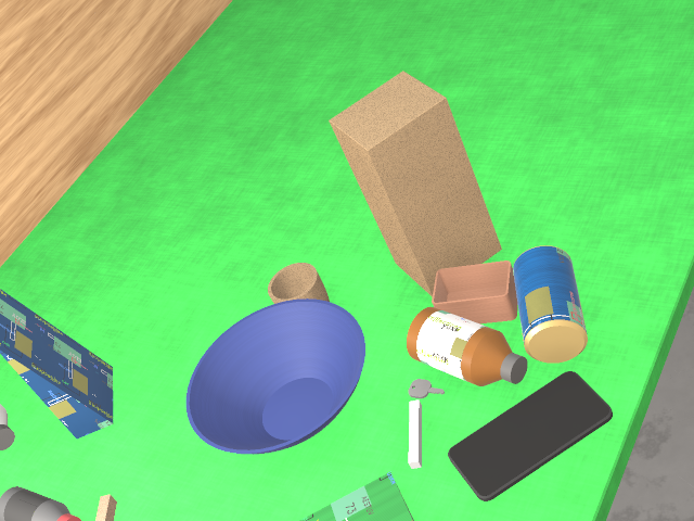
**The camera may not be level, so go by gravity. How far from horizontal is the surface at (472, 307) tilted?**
approximately 90°

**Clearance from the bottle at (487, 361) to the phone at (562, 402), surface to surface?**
approximately 17 mm

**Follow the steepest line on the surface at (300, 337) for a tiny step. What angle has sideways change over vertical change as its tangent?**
approximately 43°

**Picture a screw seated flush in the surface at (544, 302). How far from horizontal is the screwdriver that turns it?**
approximately 89°

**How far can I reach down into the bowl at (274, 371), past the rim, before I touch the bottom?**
approximately 68 mm

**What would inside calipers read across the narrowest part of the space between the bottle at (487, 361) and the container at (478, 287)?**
approximately 7 mm

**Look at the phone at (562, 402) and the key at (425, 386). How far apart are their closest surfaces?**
approximately 71 mm

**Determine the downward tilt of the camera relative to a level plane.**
approximately 39°

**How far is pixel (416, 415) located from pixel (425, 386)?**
approximately 45 mm

